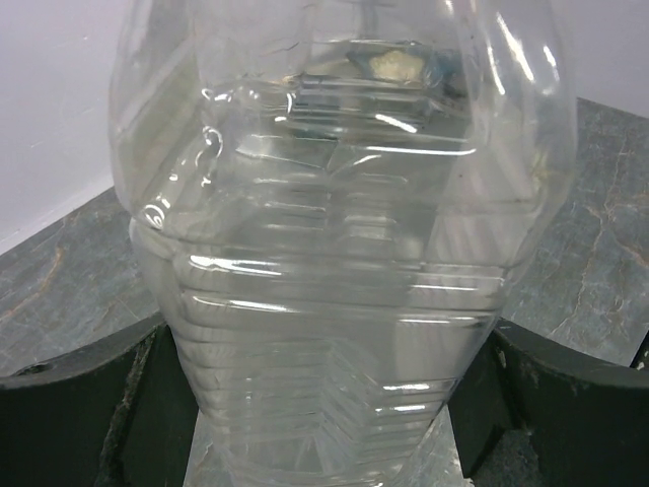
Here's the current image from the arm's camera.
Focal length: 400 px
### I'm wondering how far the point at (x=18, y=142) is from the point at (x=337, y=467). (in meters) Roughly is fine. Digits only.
0.67

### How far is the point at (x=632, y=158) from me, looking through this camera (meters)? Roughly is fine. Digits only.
0.57

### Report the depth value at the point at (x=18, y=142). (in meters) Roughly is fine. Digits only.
0.55

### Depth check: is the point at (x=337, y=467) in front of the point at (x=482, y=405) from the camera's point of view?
Yes.

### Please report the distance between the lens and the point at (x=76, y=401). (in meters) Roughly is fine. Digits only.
0.07

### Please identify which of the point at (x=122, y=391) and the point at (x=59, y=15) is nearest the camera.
point at (x=122, y=391)

